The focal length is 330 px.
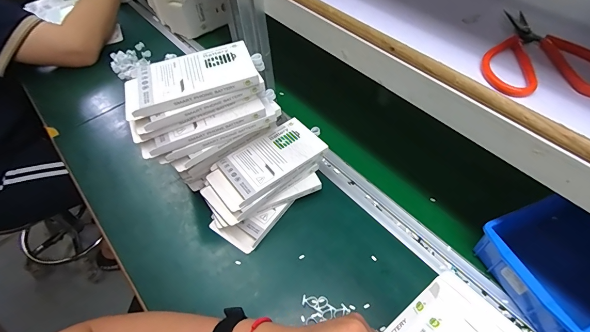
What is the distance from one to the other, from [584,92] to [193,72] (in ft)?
1.227

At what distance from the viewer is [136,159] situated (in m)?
0.543

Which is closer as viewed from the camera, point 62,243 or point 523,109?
point 523,109

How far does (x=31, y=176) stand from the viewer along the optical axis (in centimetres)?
80.1

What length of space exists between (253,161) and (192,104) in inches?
4.25

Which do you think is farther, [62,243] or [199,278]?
[62,243]

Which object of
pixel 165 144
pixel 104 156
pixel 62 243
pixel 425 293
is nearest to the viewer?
pixel 425 293

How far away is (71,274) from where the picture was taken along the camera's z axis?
3.756 feet

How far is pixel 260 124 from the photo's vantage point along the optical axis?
41.9 centimetres

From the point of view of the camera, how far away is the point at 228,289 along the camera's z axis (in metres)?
0.410

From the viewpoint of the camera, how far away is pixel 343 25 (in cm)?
36.3

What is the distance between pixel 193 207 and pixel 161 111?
0.549ft

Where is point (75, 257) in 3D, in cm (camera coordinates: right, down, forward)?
(-70.4, 29.4, 107.8)

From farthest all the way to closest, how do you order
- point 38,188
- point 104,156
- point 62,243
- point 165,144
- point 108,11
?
point 62,243
point 38,188
point 108,11
point 104,156
point 165,144

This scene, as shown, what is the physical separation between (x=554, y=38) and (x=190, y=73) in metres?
0.366

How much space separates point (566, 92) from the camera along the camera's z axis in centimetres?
26.5

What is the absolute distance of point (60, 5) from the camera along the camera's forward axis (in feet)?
2.732

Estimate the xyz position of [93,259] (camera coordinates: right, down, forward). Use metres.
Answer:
(-0.700, 0.326, 1.163)

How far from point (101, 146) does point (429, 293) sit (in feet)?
1.811

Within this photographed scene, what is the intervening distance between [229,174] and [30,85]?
0.541m

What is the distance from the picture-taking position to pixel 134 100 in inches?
14.63

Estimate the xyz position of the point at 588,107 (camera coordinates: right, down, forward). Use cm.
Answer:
(22.7, -4.5, 25.5)

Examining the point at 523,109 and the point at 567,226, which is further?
the point at 567,226
